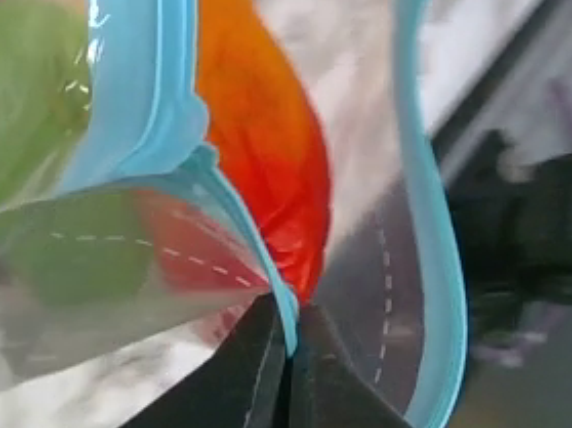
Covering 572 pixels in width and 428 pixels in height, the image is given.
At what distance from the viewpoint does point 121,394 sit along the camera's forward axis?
423 millimetres

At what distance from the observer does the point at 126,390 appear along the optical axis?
425mm

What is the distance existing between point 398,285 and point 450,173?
101 mm

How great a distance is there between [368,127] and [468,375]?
198 mm

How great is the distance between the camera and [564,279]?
1.551 ft

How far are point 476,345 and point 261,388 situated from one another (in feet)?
1.713

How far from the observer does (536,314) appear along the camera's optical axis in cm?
63.7

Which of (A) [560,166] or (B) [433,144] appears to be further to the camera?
(B) [433,144]

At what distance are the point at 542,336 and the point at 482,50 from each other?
235mm

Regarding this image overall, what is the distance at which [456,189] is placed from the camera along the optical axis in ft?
1.915

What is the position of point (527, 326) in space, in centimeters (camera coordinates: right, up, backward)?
(19.3, -9.0, -62.9)

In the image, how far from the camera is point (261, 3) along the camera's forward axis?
499mm

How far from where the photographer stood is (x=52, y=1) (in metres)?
0.411

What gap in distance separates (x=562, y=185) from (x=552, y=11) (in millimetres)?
273

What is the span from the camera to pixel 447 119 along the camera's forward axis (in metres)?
0.598

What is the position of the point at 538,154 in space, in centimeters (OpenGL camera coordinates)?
(21.0, 5.0, -66.0)

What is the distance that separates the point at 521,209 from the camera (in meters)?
0.498

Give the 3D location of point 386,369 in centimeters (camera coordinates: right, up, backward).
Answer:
(6.7, -10.3, -52.8)

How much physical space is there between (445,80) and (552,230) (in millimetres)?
173
